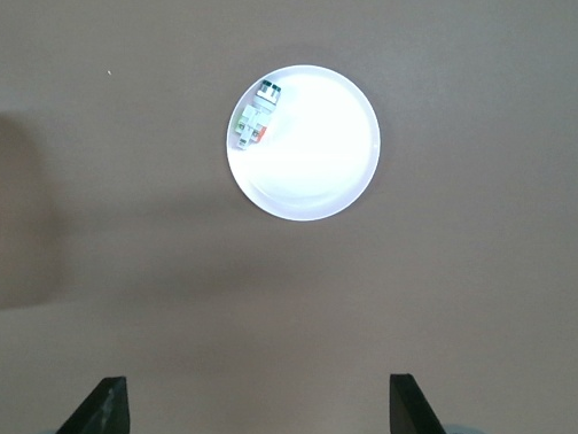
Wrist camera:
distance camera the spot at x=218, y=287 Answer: 59.0 cm.
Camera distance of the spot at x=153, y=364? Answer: 61.3 cm.
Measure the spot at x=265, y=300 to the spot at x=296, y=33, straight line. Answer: 33.7 cm.
